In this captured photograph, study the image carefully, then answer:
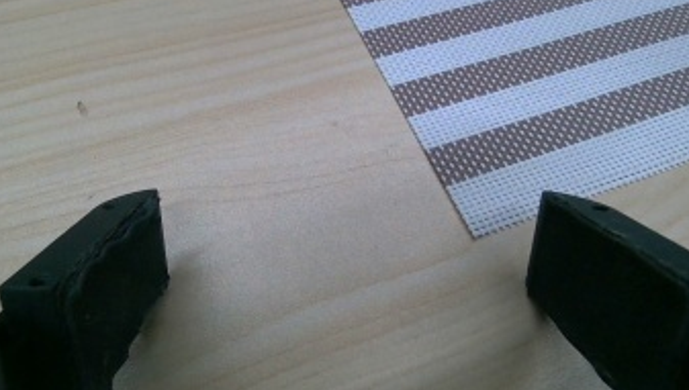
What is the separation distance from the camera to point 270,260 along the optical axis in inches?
4.01

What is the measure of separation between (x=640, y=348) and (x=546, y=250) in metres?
0.02

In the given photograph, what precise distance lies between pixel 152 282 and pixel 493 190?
83 millimetres

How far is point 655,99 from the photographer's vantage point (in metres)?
0.13

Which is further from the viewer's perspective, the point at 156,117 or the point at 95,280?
the point at 156,117

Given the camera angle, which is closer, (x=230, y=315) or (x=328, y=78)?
(x=230, y=315)

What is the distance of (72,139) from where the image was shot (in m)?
0.11

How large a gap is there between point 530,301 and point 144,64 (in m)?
0.12

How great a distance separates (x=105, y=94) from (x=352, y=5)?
0.266 ft

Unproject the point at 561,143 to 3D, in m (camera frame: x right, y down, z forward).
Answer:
(0.057, -0.014, 0.122)

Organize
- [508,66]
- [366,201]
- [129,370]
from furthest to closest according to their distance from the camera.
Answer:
1. [508,66]
2. [366,201]
3. [129,370]

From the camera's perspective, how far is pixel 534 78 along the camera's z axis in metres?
0.13

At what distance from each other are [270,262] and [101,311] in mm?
43

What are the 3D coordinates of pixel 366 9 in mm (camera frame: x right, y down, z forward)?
(7, -60, 143)

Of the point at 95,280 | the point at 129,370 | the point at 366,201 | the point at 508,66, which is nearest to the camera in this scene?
the point at 95,280

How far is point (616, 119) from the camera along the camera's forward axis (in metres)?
0.13

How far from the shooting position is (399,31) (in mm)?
139

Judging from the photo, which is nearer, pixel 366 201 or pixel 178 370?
pixel 178 370

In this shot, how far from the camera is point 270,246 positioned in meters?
0.10

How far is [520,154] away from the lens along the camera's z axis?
120mm

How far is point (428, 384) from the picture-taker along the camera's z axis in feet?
0.30

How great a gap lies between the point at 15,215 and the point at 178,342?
0.175ft

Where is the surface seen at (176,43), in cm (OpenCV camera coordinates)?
(-5.1, -4.6, 13.1)
